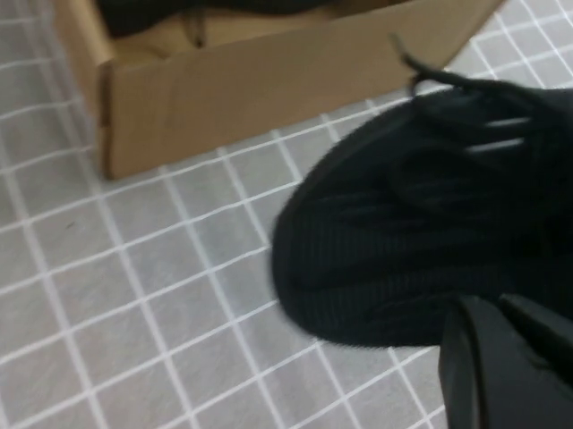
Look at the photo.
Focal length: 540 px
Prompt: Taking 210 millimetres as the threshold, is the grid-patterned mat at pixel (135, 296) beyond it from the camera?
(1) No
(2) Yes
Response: 2

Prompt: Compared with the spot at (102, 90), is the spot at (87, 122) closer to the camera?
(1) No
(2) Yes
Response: 1

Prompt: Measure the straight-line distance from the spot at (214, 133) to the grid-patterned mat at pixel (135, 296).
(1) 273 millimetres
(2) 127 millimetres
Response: 2

